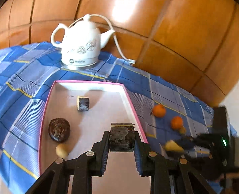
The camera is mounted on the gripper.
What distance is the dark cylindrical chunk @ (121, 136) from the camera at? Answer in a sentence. The distance from the camera to the dark cylindrical chunk @ (121, 136) is 9.9 centimeters.
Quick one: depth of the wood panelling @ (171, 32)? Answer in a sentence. The distance between the lens and the wood panelling @ (171, 32) is 37.3 centimeters.
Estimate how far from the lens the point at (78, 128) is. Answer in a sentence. The camera is separated from the point at (78, 128) by 18.5 centimeters.
